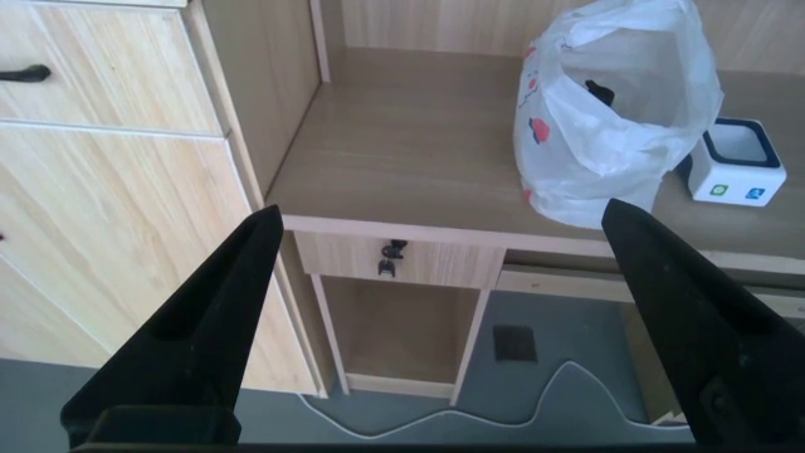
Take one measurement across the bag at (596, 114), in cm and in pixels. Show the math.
True size ≈ 23.0 cm
Edge pixels: (516, 114), (717, 114)
Size in the image = 717 − 516 = 201 px
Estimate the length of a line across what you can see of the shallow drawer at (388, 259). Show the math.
True size ≈ 28.6 cm
Edge pixels: (299, 252), (500, 269)
Size in the image = √((500 − 299)² + (269 − 252)²) = 202 px
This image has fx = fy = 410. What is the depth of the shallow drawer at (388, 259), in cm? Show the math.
Depth = focal length × true size ÷ size in the image = 410 × 28.6 ÷ 202 = 58.0 cm
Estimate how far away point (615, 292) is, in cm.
61.2
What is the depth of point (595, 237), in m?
0.51
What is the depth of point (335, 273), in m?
0.62
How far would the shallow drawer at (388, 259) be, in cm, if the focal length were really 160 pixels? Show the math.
Depth = focal length × true size ÷ size in the image = 160 × 28.6 ÷ 202 = 22.7 cm
